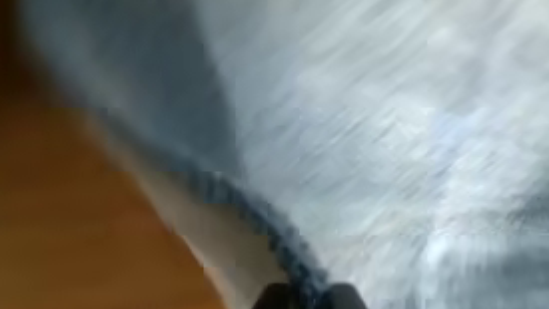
**Question:** What distance is the point at column 176, row 142 from the camera at, in m?
**Answer:** ~0.136 metres

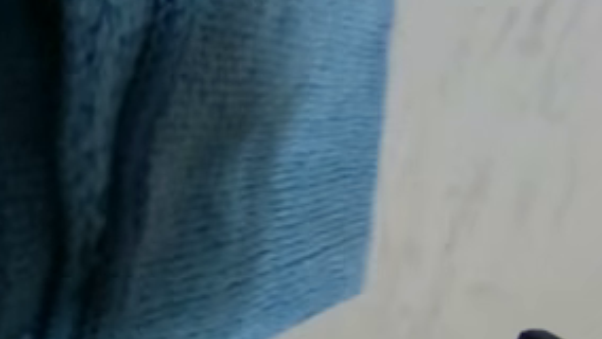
**Question:** What distance is the point at column 51, row 149 from the camera at, in m?
**Answer:** ~0.087 metres

